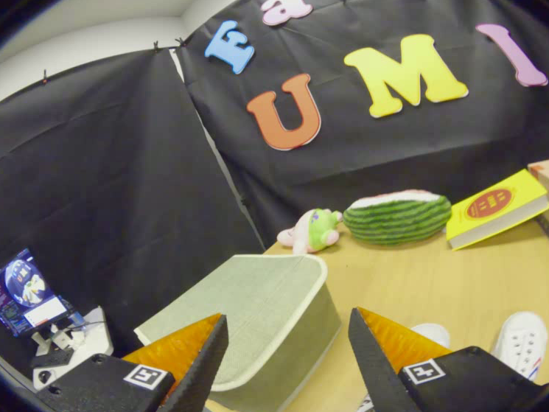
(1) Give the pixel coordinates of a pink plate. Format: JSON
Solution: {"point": null}
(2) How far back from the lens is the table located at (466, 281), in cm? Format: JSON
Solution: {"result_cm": 30.7}
